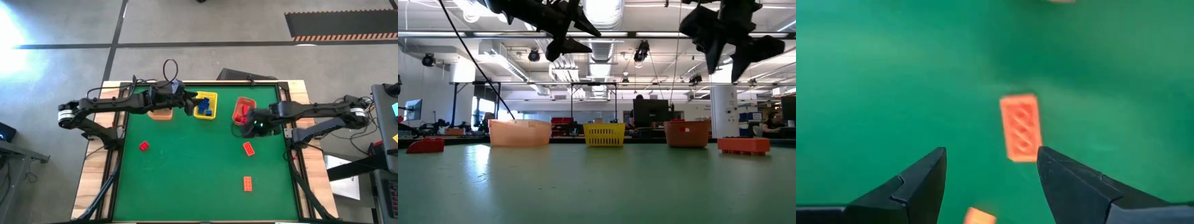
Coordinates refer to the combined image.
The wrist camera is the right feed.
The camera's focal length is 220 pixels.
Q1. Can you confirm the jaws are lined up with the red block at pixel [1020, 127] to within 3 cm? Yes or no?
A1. No

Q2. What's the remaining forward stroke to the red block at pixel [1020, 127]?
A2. The red block at pixel [1020, 127]: 4.8 in.

